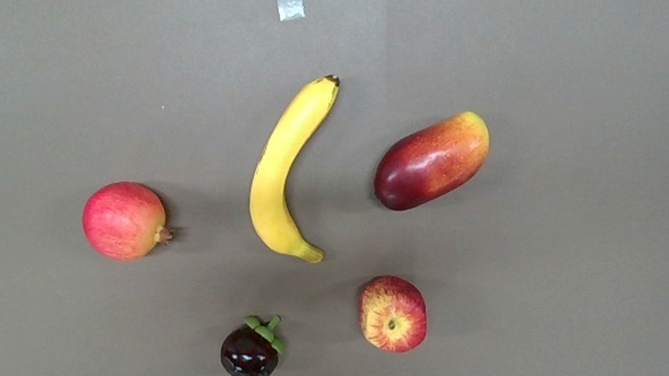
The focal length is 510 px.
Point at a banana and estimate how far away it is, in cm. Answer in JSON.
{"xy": [284, 168], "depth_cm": 49.2}
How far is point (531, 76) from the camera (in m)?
0.49
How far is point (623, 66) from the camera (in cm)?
49.0
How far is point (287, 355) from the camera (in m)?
0.58
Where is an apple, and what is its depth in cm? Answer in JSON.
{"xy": [393, 313], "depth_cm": 49.6}
